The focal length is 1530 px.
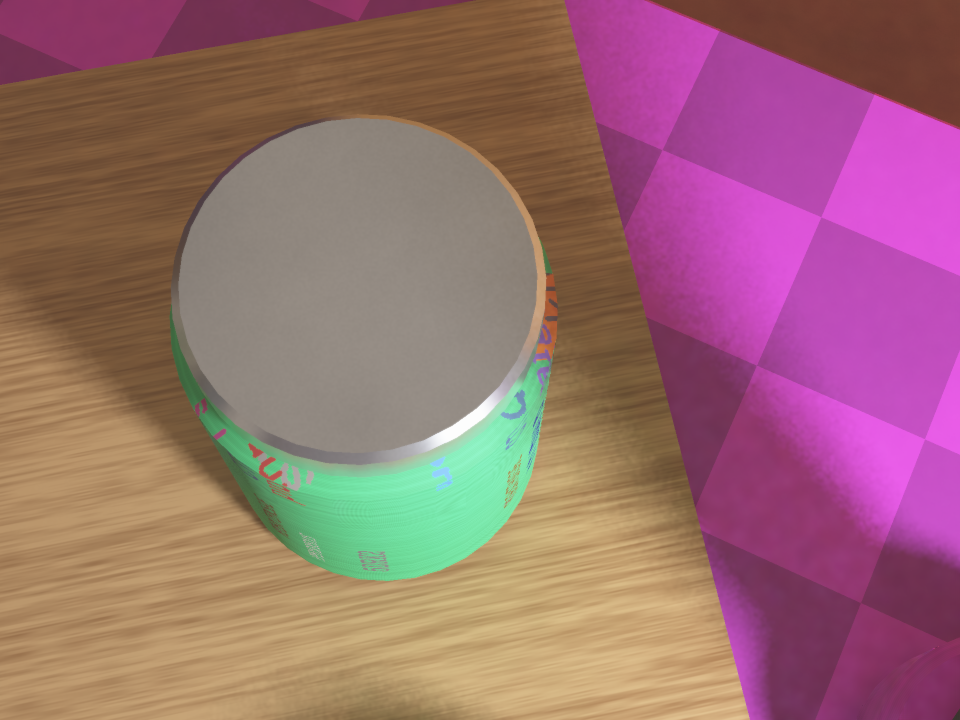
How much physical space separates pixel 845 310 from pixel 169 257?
20.7 centimetres

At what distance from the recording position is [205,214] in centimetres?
33.4

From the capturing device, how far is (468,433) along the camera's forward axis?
12.81 inches

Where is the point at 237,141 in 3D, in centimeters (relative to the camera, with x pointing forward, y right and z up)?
(47.9, -7.6, 6.9)

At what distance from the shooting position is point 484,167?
1.111 feet

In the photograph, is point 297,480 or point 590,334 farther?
point 590,334

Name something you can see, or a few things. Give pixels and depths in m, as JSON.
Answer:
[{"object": "jar", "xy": [367, 341], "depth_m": 0.326}]

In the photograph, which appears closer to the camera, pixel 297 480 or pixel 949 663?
pixel 297 480

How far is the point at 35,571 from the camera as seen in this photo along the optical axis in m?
0.44

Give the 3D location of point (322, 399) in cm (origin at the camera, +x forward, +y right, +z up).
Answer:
(32.1, -3.3, -0.8)

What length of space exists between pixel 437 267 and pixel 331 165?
34 millimetres

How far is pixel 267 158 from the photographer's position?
339mm

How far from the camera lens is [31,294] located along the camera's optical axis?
1.517 feet

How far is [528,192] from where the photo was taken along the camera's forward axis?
0.47 metres

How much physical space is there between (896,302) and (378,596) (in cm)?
18.0

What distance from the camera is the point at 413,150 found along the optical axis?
1.115ft

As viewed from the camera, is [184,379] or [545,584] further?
[545,584]

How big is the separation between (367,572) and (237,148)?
0.476ft
